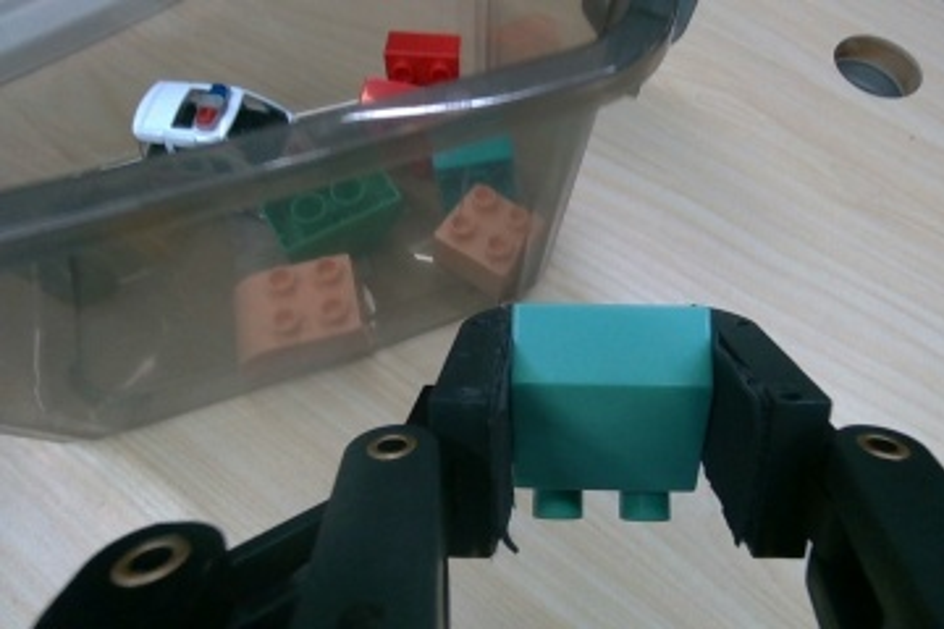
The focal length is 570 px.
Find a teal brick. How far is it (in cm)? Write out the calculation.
Pixel: (612, 378)
Opposite edges: (609, 488), (613, 307)
Size in pixels = √((613 - 609)² + (488 - 307)²) = 181 px
Physical size ≈ 3.0 cm
Depth = focal length × physical size / size in pixels = 570 × 3.0 / 181 = 9.4 cm
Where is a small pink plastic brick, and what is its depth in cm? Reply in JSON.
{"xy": [489, 226], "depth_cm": 17.3}
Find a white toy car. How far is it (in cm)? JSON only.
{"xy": [190, 114], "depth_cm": 21.2}
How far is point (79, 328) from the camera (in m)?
0.134
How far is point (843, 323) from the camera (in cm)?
24.4
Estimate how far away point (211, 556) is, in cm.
5.6
